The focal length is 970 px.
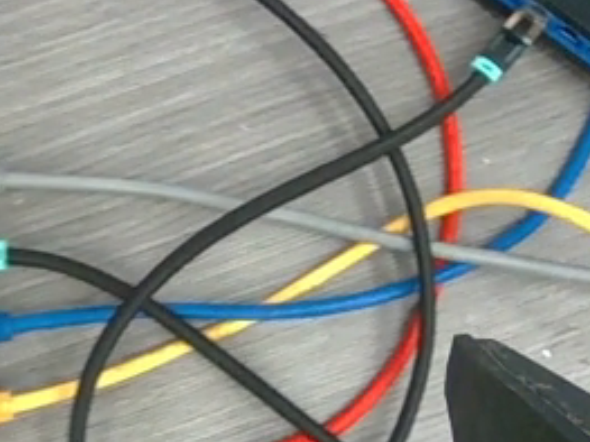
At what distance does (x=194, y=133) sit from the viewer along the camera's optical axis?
0.382 meters

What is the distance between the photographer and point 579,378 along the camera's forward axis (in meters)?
0.383

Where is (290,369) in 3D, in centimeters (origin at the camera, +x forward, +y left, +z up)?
(37.1, 0.3, -5.7)

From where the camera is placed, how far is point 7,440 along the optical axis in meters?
0.355

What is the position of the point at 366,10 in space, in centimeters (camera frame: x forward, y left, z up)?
(39.9, -2.8, 8.5)

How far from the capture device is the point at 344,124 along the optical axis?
39.0cm

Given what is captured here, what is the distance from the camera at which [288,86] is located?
0.390m

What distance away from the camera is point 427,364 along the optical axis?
354 millimetres

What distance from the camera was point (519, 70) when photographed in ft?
1.318

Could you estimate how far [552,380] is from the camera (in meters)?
0.122

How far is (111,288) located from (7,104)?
0.089 metres

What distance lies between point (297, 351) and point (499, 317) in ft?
0.261

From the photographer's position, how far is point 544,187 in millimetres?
394

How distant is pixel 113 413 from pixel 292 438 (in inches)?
2.68

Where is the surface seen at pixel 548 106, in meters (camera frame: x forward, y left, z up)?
(0.400, -0.101, 0.046)

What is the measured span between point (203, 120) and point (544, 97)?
0.451 feet

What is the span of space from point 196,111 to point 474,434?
0.265m
